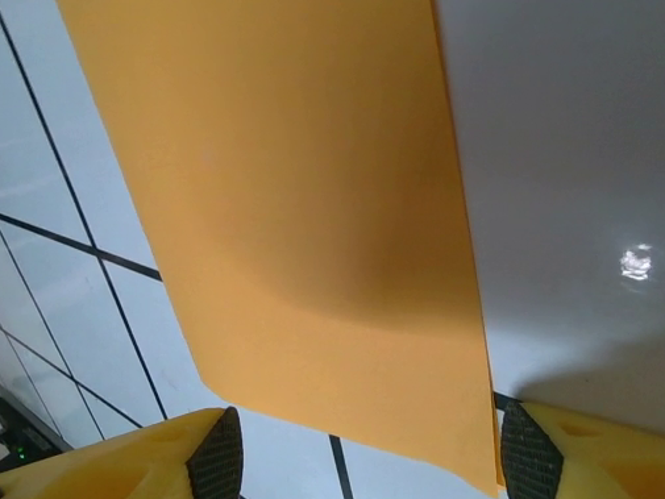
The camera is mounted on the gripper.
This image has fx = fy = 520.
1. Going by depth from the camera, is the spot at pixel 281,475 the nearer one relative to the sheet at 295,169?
nope
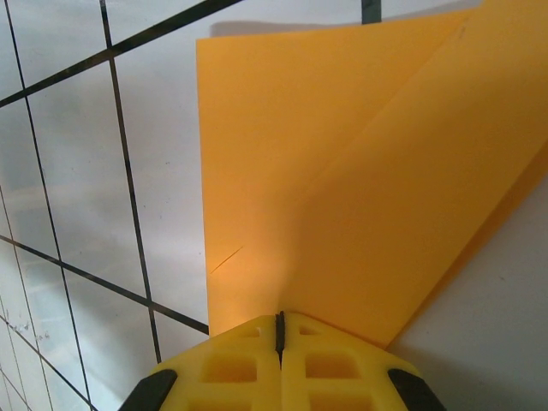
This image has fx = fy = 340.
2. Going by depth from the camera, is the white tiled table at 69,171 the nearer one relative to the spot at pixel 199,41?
nope
